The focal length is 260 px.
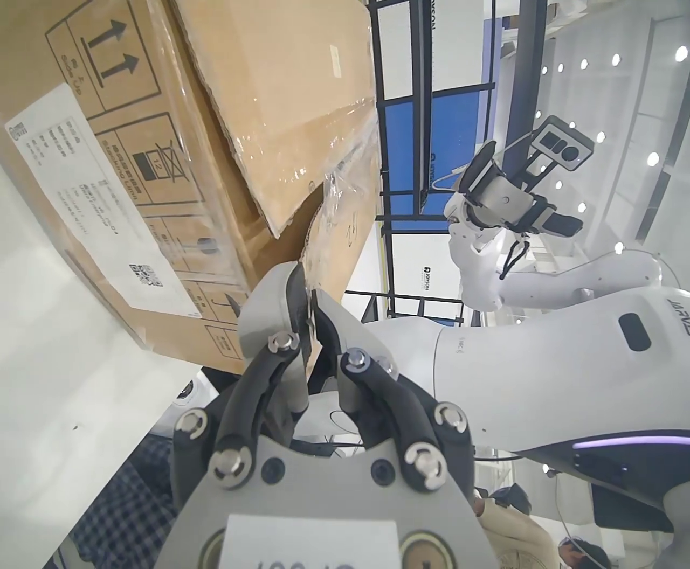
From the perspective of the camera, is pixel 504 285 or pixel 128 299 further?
pixel 504 285

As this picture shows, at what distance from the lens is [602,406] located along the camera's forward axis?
0.934 ft

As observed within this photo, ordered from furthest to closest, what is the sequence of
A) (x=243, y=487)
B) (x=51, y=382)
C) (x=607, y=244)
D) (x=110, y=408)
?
(x=607, y=244)
(x=110, y=408)
(x=51, y=382)
(x=243, y=487)

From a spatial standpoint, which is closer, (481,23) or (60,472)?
(60,472)

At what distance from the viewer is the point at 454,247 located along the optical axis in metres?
0.513

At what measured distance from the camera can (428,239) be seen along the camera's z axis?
3300mm

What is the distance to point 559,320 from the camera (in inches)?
15.49

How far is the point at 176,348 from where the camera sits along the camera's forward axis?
21.7 cm

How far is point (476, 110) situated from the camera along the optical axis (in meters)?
2.358

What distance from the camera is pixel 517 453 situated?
37.6 centimetres

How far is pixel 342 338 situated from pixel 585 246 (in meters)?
5.700

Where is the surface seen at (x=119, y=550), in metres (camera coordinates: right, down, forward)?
(-0.334, 0.416, 0.356)

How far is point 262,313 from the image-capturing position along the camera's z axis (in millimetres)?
102

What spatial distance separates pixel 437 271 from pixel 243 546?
3.782m

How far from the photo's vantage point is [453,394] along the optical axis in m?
0.413

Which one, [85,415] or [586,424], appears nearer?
[85,415]

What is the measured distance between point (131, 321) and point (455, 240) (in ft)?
1.679

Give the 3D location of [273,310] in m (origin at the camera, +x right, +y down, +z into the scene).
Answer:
(-0.023, 0.008, 0.103)

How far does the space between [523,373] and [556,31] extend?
17.628ft

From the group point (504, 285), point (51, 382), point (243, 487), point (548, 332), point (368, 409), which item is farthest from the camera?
point (504, 285)

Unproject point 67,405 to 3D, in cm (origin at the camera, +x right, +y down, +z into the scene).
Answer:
(-21.0, 9.3, 18.9)

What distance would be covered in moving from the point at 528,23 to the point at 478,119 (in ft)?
6.993

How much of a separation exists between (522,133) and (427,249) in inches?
104.60
